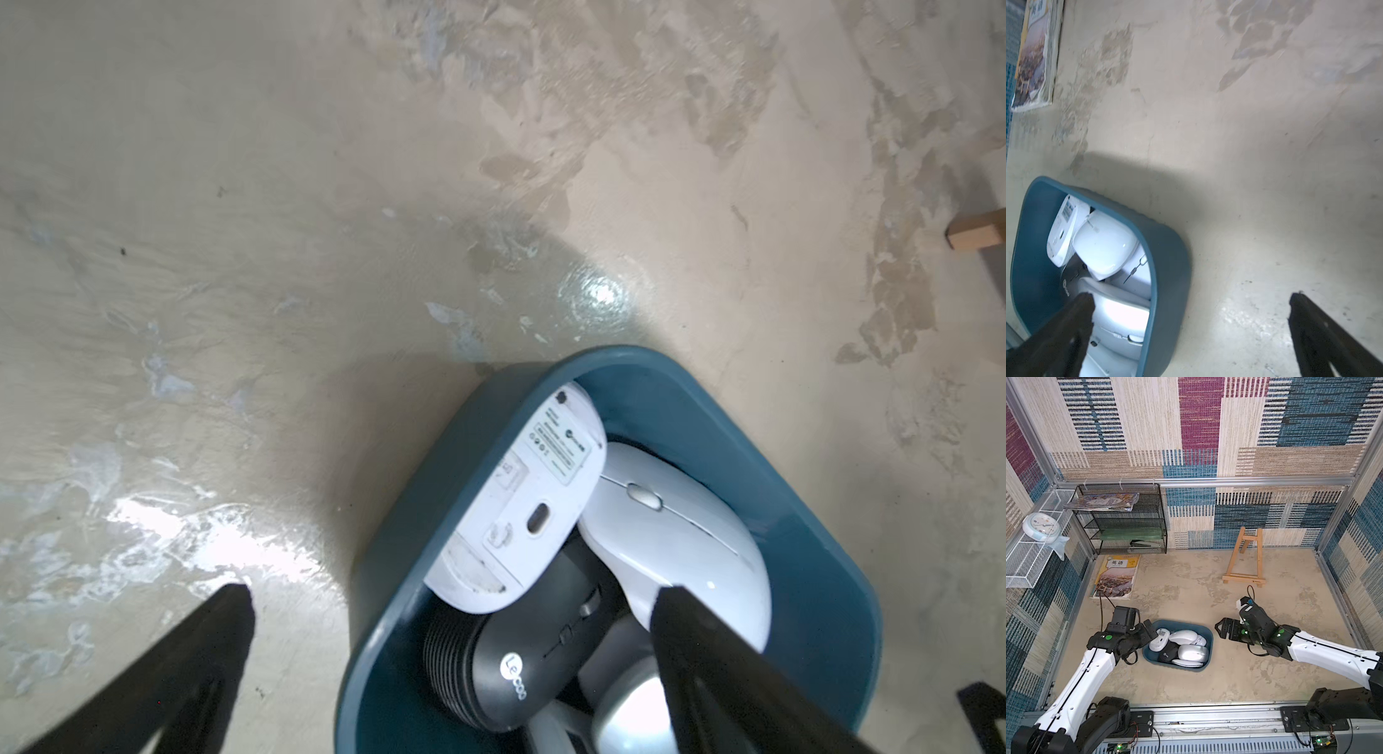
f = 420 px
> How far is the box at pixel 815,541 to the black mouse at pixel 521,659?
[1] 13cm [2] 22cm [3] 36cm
[1]
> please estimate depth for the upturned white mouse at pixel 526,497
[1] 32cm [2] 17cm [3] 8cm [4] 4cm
[2]
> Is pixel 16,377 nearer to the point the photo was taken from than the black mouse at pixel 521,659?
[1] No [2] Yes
[2]
